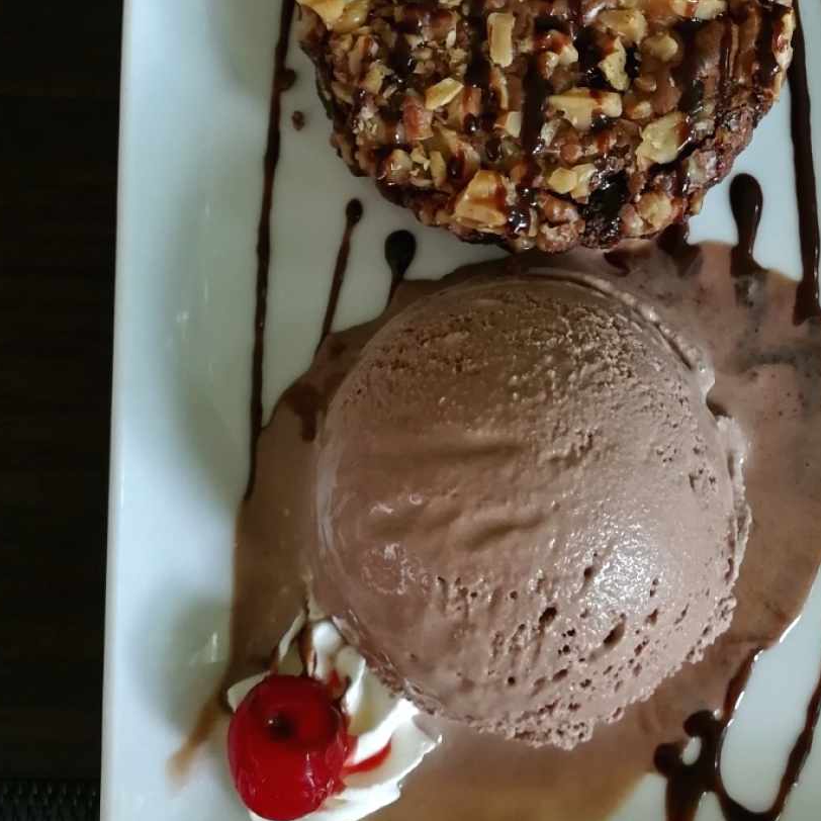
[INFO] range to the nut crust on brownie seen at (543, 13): 22.8 cm.
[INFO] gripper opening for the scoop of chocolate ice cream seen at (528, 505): 5.9 cm.
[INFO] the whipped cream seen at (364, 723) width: 3.2 cm.
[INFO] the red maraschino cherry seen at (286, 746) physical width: 1.7 cm.
